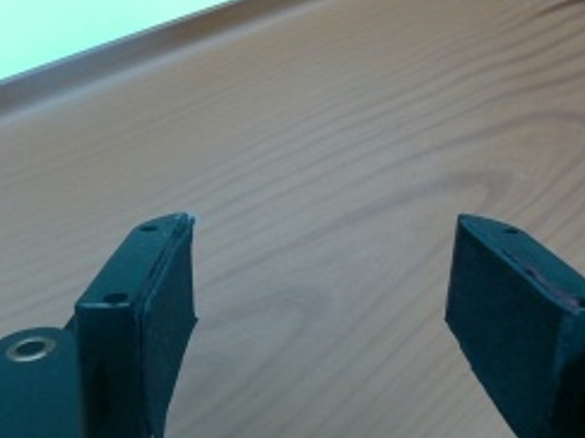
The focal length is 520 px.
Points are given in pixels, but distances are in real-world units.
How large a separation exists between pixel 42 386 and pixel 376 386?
0.415ft

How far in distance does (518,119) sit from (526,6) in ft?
0.31

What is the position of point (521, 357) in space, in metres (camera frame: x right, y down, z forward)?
(0.035, 0.022, 0.082)

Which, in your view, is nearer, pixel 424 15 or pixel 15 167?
pixel 15 167

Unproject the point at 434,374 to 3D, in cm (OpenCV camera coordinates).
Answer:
(4.7, 5.1, 17.3)

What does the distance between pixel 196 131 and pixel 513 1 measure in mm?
206

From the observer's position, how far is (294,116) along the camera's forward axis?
0.759ft

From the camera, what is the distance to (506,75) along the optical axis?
0.871 feet

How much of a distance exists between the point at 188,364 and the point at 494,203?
138mm

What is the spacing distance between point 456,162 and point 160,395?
0.18 m

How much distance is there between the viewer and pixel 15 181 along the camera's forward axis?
19.4 cm

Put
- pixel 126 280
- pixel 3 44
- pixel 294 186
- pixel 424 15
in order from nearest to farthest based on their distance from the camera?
pixel 126 280 → pixel 294 186 → pixel 3 44 → pixel 424 15

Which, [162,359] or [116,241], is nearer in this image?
[162,359]

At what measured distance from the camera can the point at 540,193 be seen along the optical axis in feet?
0.73

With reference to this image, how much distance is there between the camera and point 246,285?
0.18 meters

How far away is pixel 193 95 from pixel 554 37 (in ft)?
0.65

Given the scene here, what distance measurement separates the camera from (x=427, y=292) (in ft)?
0.62

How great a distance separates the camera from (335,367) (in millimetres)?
170

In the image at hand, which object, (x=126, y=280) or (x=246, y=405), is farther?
(x=246, y=405)

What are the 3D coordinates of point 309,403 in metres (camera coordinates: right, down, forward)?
(0.005, 0.058, 0.162)

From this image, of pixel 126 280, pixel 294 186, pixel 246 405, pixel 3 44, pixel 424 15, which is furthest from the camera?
pixel 424 15

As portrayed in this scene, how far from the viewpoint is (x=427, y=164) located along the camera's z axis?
22.5cm

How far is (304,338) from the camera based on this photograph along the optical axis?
6.85 inches
